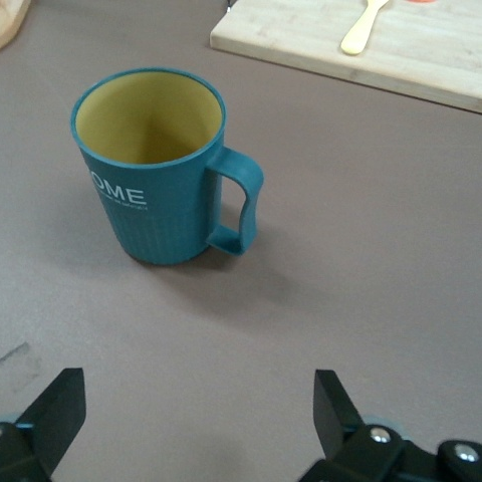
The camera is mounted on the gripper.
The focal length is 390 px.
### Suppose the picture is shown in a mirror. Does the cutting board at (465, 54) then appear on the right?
no

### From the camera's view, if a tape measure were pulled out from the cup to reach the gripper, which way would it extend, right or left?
right

